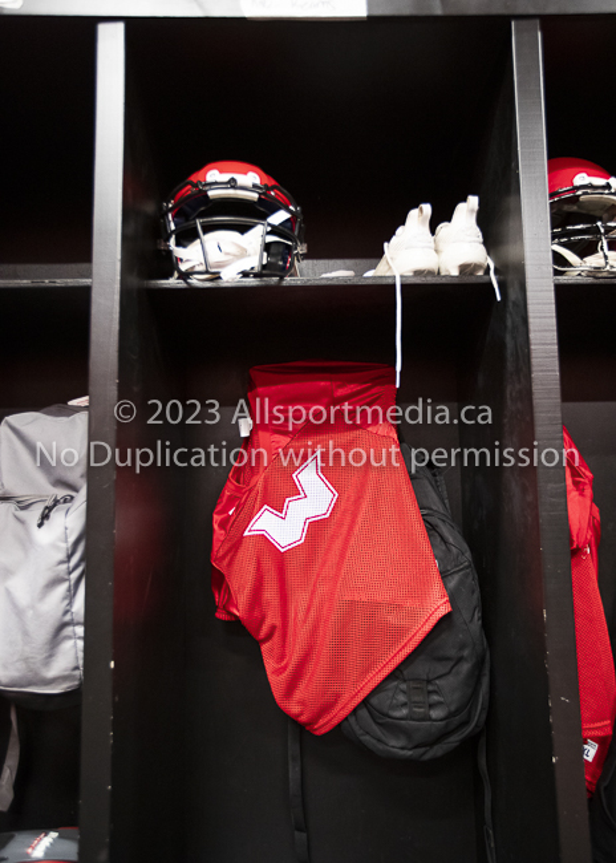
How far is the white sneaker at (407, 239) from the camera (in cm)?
85.9
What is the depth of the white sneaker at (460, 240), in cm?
84.3
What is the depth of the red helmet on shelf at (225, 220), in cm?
86.6
